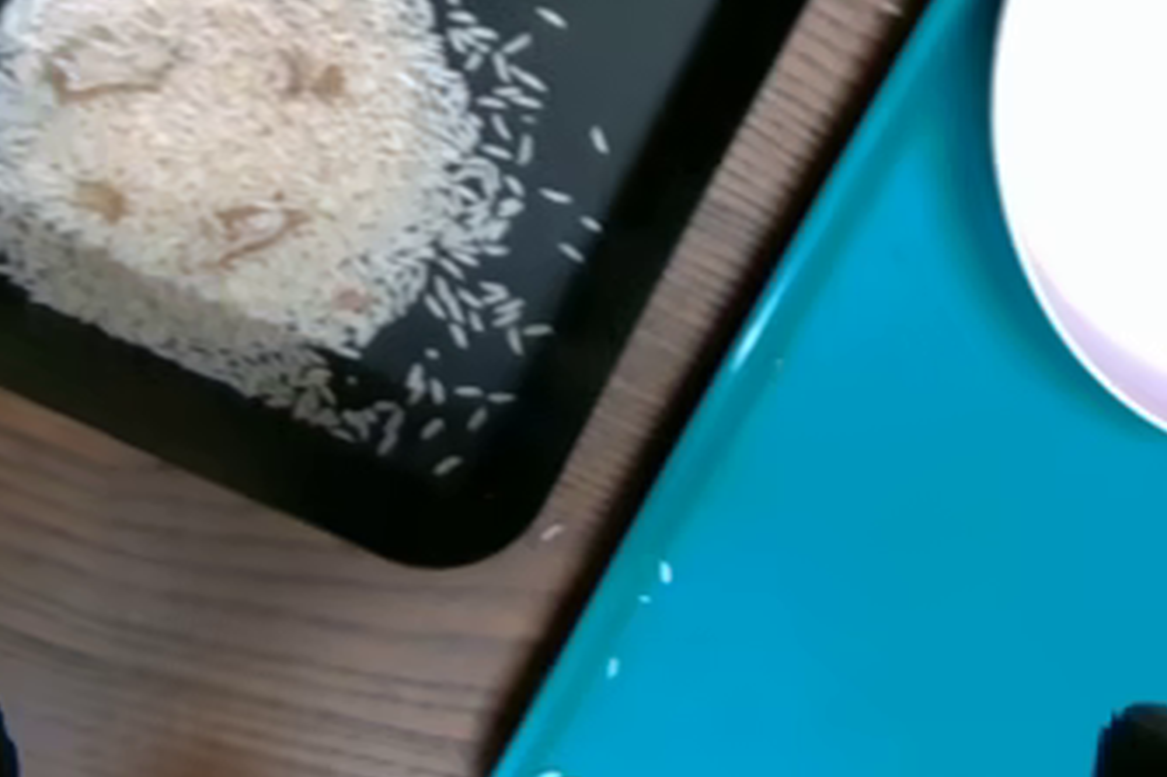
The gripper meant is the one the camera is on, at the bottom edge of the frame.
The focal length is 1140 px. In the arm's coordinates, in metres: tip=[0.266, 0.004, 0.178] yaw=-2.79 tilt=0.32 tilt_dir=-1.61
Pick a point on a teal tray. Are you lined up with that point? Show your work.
Teal tray: pixel (938, 566)
Where the gripper would land: (461, 362)
Gap right in the image ≈ 0.126 m
Gap up in the image ≈ -0.057 m
Image right, in the arm's axes = (cos(yaw), sin(yaw)) = (cos(-2.79), sin(-2.79)) = (-0.939, -0.344)
Image up, in the arm's axes = (-sin(yaw), cos(yaw)) = (0.344, -0.939)
Move = gap right * image right + gap up * image up = 0.126 * (-0.939, -0.344) + (-0.057) * (0.344, -0.939) = (-0.138, 0.010) m
Target = tip + move = (0.266, 0.004) + (-0.138, 0.010) = (0.128, 0.014) m
Distance to move = sqrt((-0.138)^2 + 0.010^2) = 0.138 m
Lined up (within 0.02 m)? 0.138 >= 0.02, so no
